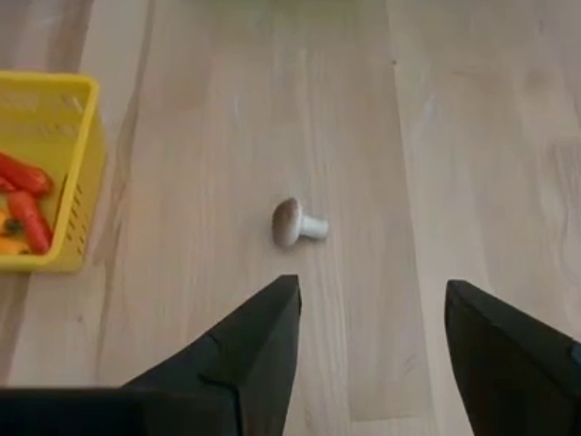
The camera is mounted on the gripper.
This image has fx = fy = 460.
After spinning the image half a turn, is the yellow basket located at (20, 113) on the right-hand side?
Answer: yes
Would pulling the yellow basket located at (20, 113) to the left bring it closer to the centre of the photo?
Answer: no
